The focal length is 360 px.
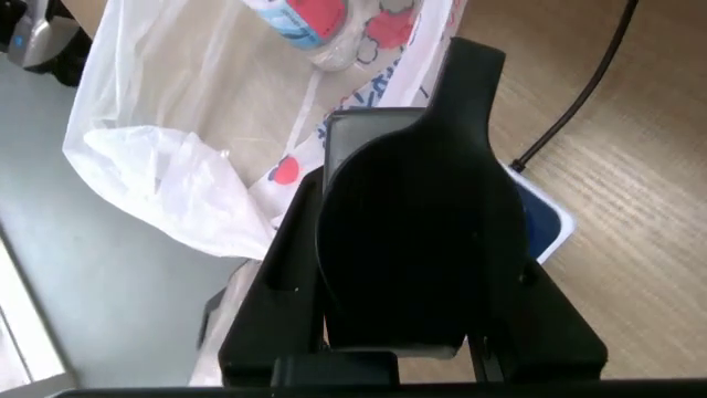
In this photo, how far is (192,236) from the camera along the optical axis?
0.259m

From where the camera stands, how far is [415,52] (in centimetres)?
24.5

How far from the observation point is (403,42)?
298 mm

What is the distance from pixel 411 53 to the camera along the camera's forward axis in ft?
0.808

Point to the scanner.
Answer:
[549,226]

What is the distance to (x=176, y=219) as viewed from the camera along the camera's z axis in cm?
26.7

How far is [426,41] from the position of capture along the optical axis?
0.242 m

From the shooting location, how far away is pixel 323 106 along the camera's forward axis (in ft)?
1.064

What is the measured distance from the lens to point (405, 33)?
298 mm

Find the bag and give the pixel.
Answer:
[166,181]

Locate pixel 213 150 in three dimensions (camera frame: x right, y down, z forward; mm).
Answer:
(-110, -37, 285)
